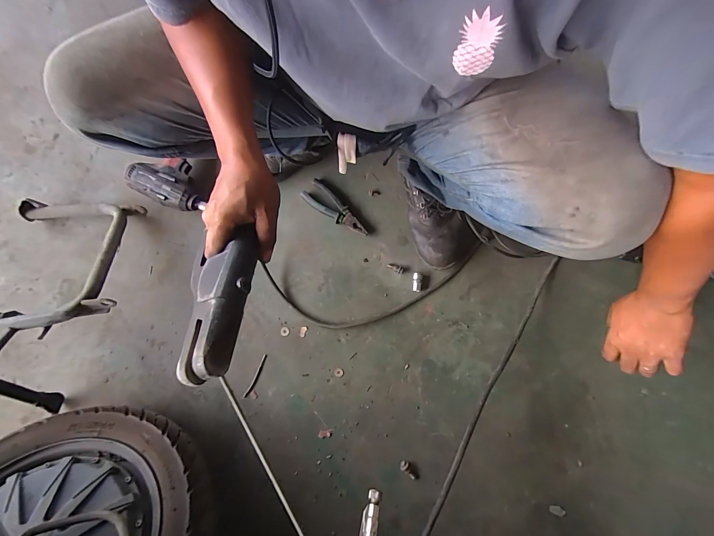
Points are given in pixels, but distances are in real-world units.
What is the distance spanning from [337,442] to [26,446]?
520mm

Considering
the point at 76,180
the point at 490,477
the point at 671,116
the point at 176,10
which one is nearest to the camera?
the point at 671,116

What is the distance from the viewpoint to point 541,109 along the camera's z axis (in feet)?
1.07

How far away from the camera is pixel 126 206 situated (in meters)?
0.69

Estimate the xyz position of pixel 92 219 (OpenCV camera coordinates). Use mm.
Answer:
(-594, -110, 702)

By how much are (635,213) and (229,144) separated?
0.40 m

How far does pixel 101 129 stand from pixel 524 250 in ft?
2.38

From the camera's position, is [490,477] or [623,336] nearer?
[623,336]

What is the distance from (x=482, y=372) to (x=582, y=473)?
25.5 centimetres

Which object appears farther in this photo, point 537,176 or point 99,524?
point 99,524

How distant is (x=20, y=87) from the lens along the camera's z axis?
744 millimetres

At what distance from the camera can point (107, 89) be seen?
34.9cm

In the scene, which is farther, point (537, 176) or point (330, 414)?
point (330, 414)

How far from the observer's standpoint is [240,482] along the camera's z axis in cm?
60.7

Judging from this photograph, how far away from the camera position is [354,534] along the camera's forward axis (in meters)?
0.57

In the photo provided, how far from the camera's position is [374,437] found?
62.0cm

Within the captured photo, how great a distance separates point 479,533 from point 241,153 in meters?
0.76

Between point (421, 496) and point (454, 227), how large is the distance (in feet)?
1.74

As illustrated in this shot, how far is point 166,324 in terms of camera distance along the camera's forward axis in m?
0.67

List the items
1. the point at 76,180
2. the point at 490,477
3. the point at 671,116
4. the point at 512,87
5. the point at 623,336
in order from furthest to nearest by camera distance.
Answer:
the point at 76,180, the point at 490,477, the point at 623,336, the point at 512,87, the point at 671,116

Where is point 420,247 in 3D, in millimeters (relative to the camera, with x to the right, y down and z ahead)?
(131, -43, 647)

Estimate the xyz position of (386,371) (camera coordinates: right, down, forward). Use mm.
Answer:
(61, 215, 646)

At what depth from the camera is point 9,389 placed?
0.54m
